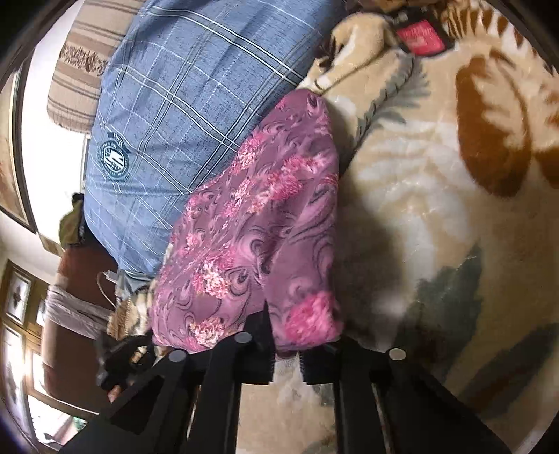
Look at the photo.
> Which is closest to the camera between the surface at column 200, row 95 and the surface at column 411, row 245?
the surface at column 411, row 245
> Which is closest to the camera between the surface at column 355, row 316 and the surface at column 175, row 98?
the surface at column 355, row 316
> Please report the distance between the lens and the surface at column 438, row 185.
86 mm
> How far is the surface at column 394, row 206 from where the picture was taken?
103 mm
